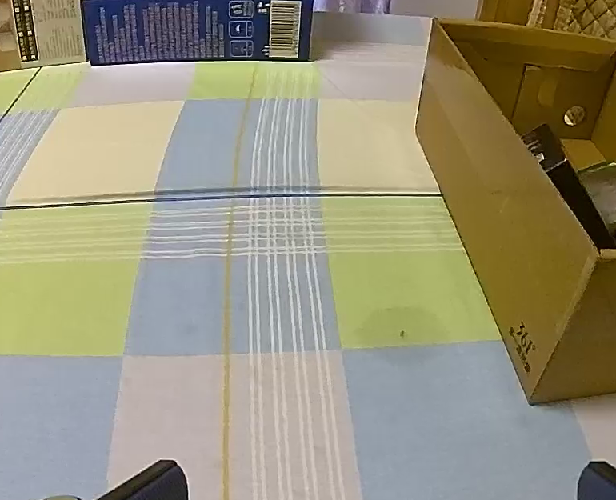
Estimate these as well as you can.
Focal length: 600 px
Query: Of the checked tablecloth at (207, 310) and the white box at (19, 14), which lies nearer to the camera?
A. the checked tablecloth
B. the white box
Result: A
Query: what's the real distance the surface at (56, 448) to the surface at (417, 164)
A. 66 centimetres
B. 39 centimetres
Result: B
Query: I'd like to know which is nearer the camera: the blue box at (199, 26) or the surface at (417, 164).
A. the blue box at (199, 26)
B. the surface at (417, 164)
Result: B
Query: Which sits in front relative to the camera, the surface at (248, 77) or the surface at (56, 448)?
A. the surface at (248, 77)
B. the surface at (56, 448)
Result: B
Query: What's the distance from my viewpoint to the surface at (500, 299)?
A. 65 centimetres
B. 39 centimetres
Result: B
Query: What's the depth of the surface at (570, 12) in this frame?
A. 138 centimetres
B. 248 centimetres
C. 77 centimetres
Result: C
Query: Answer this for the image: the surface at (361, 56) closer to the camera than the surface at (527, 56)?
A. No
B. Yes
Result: A
